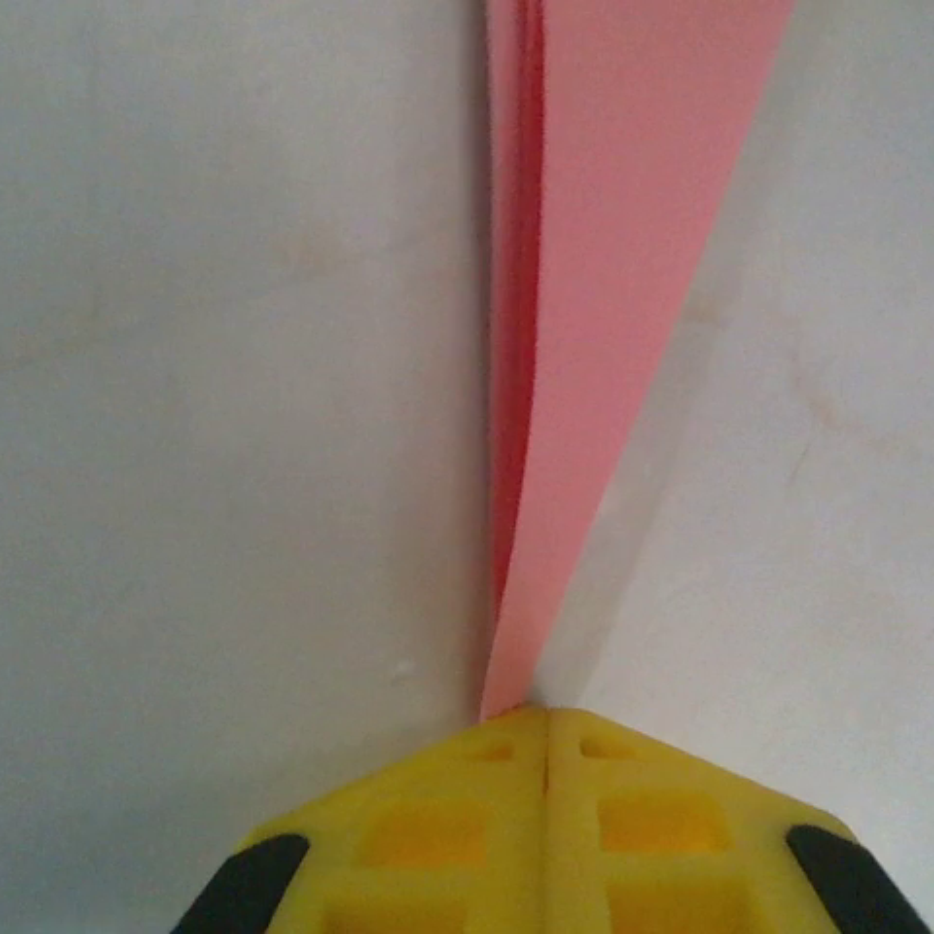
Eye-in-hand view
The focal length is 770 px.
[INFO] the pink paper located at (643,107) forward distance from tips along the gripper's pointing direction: 18 millimeters
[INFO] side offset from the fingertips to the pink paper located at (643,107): 10 millimeters to the right
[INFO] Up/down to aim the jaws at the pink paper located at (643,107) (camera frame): up
